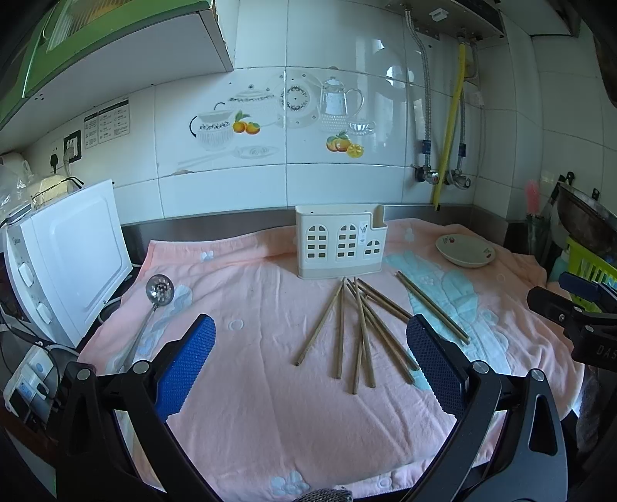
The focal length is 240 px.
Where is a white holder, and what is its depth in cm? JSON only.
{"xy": [341, 239], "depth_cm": 47.1}
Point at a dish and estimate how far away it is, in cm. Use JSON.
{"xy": [467, 251], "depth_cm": 58.1}
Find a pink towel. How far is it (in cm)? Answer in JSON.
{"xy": [266, 428], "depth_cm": 20.8}
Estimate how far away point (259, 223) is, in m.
0.568
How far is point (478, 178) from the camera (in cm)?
65.7
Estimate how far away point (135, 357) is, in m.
0.268
